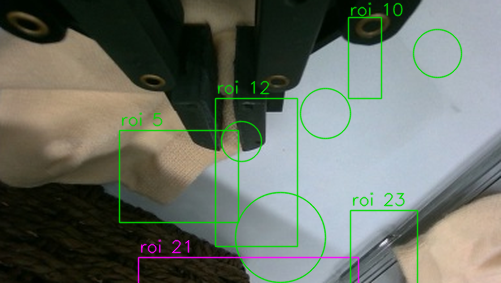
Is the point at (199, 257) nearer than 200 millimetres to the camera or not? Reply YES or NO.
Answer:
YES
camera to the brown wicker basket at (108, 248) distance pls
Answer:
The brown wicker basket at (108, 248) sits about 106 millimetres away.
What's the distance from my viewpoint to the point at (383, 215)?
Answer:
144 millimetres, roughly.
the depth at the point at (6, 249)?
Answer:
86 millimetres from the camera.
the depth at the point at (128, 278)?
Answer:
It's about 103 millimetres away.
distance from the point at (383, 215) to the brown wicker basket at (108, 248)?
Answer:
It's about 128 millimetres.
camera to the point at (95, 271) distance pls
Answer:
Roughly 97 millimetres.
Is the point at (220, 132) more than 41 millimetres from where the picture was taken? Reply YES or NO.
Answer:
YES
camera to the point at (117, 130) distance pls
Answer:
Roughly 88 millimetres.
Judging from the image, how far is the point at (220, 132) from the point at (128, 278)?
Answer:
About 64 millimetres, straight-line.
